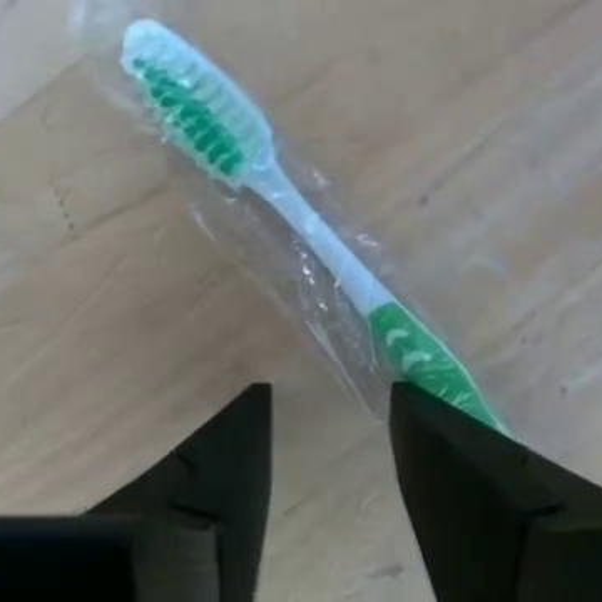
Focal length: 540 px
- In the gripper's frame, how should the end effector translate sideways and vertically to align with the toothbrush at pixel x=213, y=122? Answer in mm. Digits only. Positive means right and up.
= (-22, 53)
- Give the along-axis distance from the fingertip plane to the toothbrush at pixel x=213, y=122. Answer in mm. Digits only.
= 5
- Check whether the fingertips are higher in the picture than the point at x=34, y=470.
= yes
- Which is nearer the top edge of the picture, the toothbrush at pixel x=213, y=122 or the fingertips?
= the toothbrush at pixel x=213, y=122
